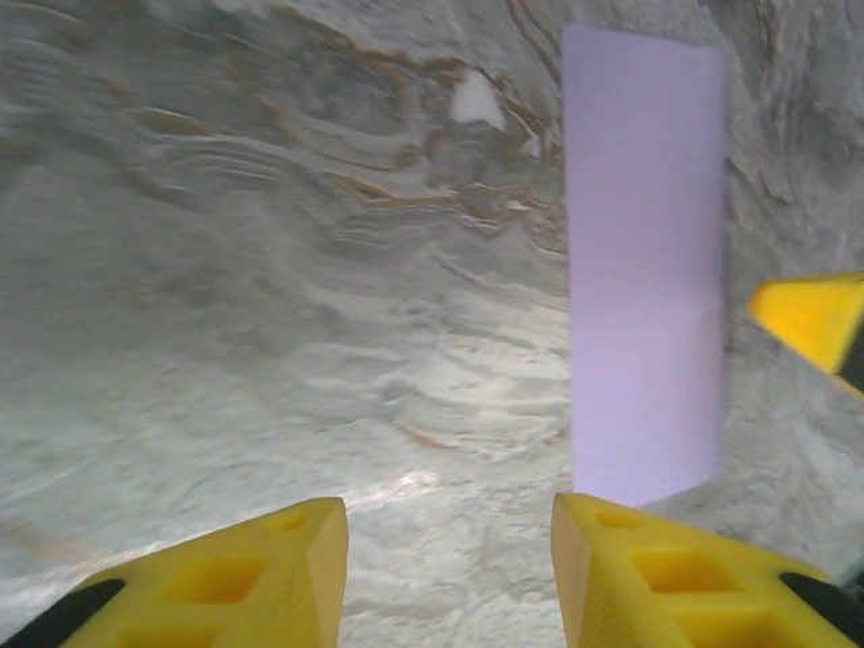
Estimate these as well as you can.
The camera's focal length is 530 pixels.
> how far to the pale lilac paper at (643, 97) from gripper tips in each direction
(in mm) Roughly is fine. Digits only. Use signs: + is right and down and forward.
(83, -62, 173)
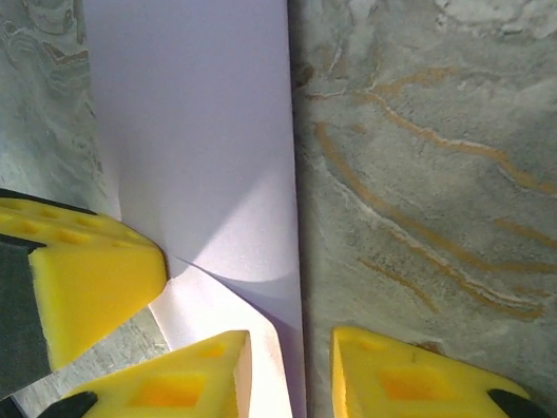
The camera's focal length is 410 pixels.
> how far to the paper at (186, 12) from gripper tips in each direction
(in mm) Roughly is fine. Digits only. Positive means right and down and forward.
(-28, -69, 49)
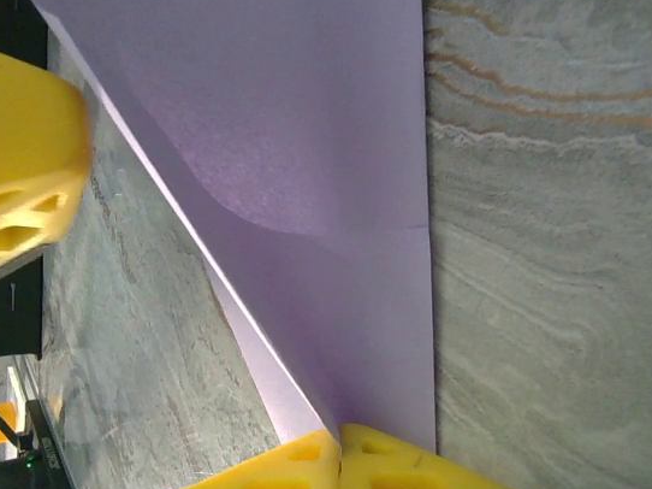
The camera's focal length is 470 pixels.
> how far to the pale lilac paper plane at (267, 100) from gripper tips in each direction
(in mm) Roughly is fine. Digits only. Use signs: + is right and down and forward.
(-15, -63, 35)
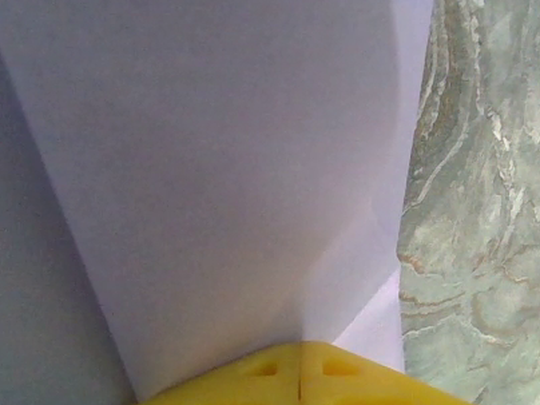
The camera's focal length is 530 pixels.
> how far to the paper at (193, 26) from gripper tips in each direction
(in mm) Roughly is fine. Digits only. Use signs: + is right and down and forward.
(-12, -61, -8)
